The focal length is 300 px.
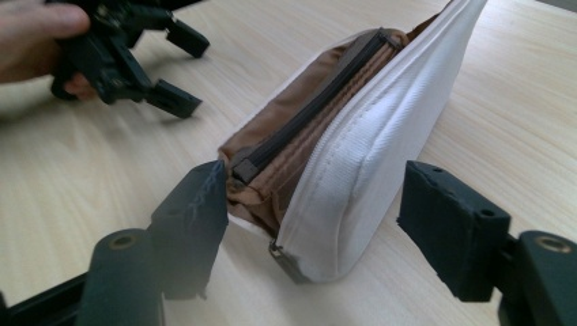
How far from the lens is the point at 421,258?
18.0 centimetres

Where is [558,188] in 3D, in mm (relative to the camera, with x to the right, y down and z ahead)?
(190, 17, 205)

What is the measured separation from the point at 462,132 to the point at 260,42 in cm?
23.0

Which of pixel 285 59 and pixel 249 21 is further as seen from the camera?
pixel 249 21

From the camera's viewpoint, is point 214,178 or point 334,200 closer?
point 214,178

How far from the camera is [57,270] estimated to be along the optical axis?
18.5 centimetres

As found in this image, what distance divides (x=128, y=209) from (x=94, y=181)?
0.044m

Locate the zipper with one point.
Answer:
(306,102)

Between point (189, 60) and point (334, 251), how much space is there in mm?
271

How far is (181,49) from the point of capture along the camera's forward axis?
33.5 cm

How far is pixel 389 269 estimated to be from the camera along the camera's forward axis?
17.7cm

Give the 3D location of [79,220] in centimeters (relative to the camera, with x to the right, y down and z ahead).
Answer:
(-14.7, 4.0, 20.7)

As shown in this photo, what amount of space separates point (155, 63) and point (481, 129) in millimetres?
324

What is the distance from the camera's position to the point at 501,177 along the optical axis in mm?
213

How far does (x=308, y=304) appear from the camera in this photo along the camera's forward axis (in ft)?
0.548

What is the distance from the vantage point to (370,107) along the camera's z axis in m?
0.128

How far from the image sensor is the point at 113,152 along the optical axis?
0.244 metres

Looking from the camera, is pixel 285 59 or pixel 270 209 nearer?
pixel 270 209
